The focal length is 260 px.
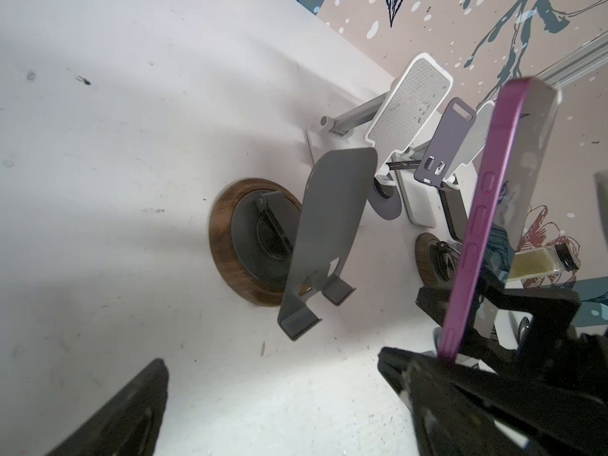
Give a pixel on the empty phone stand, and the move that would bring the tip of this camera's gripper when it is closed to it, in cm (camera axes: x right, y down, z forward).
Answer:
(329, 237), offset (2.2, -4.4, 5.9)

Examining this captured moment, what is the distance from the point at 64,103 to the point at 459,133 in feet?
1.126

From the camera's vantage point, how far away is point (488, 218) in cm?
10.4

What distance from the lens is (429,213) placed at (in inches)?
15.75

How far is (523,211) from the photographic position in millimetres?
142

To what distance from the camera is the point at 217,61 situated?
0.225m

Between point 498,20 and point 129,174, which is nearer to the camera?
point 129,174

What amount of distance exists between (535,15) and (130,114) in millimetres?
734

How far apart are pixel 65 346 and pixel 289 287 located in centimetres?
10.6

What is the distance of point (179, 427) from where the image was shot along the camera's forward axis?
126mm

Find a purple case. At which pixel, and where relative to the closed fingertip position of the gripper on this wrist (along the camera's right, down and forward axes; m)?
[483, 189], offset (0.076, -0.063, 0.008)

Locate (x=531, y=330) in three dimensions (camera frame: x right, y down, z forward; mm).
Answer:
(128, 55, 157)

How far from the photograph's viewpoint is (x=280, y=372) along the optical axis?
170mm

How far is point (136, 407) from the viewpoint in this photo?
73 mm

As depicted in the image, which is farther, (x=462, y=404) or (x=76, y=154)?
(x=76, y=154)

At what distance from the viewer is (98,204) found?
5.17 inches

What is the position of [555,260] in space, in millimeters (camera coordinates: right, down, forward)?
(404, 48, 446)

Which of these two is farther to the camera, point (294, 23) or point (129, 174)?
point (294, 23)

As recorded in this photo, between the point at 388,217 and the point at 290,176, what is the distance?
0.151m
